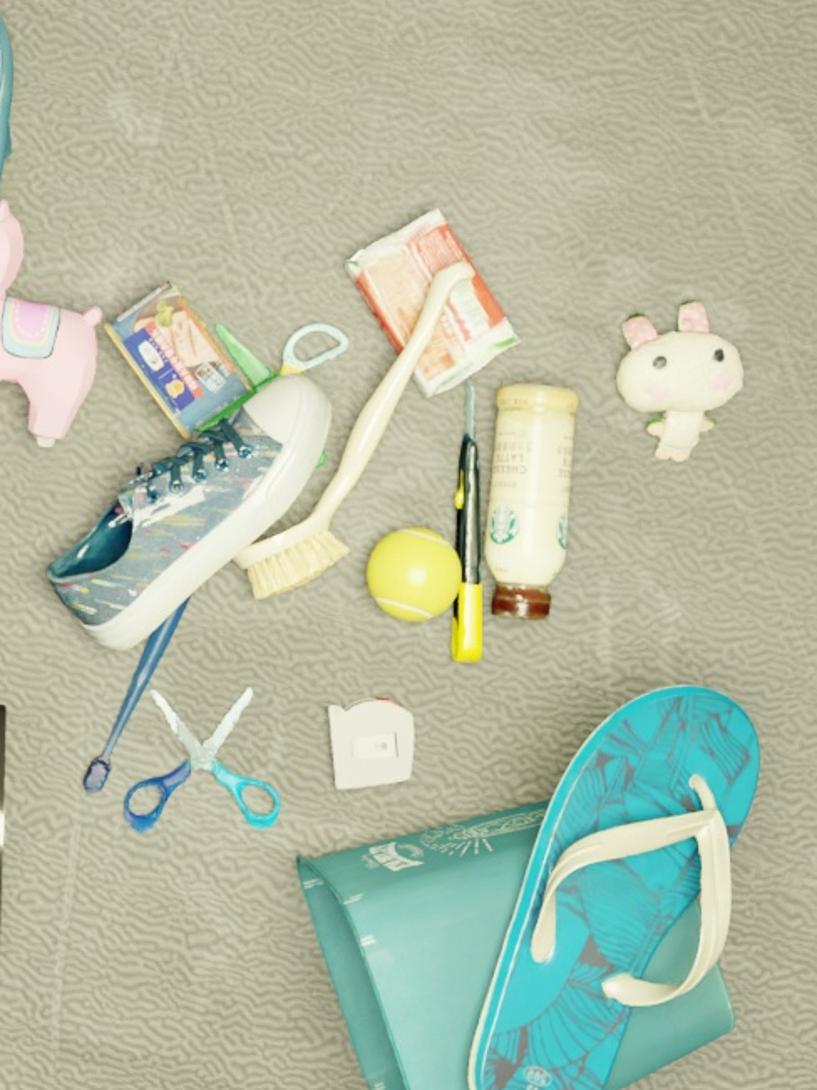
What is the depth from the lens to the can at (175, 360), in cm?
107.2
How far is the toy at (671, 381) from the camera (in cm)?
108.2
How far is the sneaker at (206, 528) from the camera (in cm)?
104.1
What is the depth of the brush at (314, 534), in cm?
105.8
